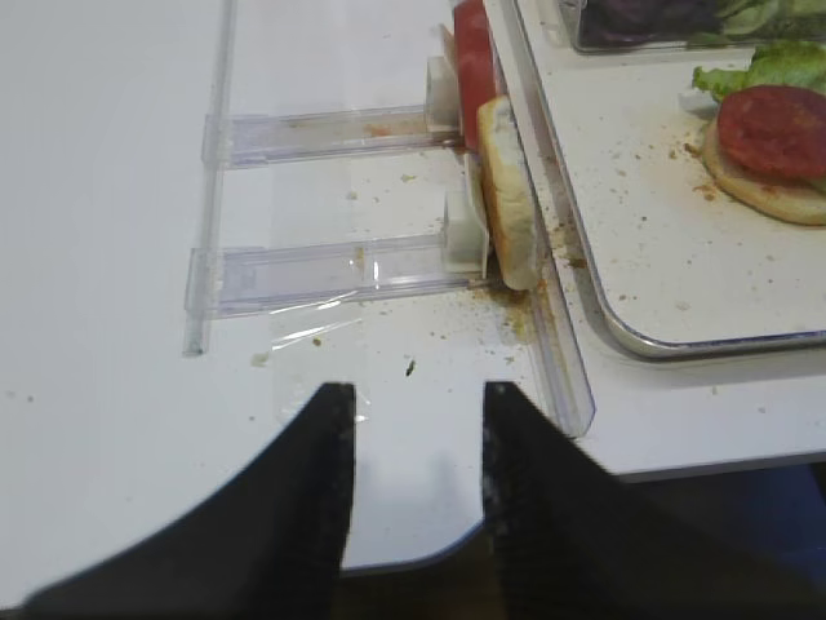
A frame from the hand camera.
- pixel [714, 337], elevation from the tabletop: 0 cm
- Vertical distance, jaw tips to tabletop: 16 cm
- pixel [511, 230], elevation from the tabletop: 7 cm
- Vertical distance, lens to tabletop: 27 cm
